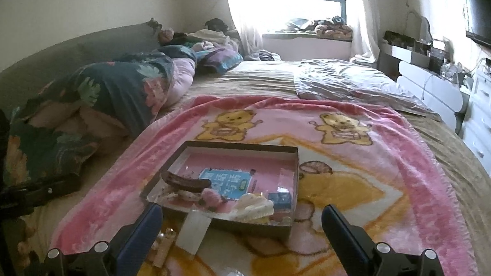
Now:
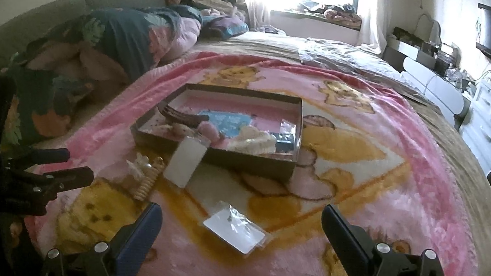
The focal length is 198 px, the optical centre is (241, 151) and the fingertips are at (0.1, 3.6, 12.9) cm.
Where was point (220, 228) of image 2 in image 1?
out of view
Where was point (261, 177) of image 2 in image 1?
[262, 238]
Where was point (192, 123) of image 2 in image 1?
[196, 187]
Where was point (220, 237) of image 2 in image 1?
out of view
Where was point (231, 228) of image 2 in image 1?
out of view
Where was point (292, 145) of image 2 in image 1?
[289, 203]
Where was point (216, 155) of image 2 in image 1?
[220, 223]
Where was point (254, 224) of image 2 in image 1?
out of view
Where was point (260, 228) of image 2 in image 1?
out of view
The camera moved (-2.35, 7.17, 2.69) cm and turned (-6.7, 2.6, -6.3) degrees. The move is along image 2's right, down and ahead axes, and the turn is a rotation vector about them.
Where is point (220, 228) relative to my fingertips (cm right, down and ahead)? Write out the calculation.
In image 1: out of view, so can't triangulate
Depth ≈ 20.8 cm
Right of the camera ≈ -2.4 cm
Down from the camera ≈ 8.6 cm
From the fingertips = (right, down, depth) − fingertips = (-2.4, 8.6, 20.8) − (0.1, 3.6, 12.9) = (-2.5, 5.0, 7.9) cm
If I closed now, would that point be between the fingertips? no
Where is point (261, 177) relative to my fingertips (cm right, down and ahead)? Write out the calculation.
In image 1: (262, 238)
Lens distortion: too large to triangulate
Depth ≈ 29.4 cm
Right of the camera ≈ 2.9 cm
Down from the camera ≈ 4.0 cm
From the fingertips = (right, down, depth) − fingertips = (2.9, 4.0, 29.4) − (0.1, 3.6, 12.9) = (2.8, 0.4, 16.5) cm
If I closed now, would that point be between the fingertips? no
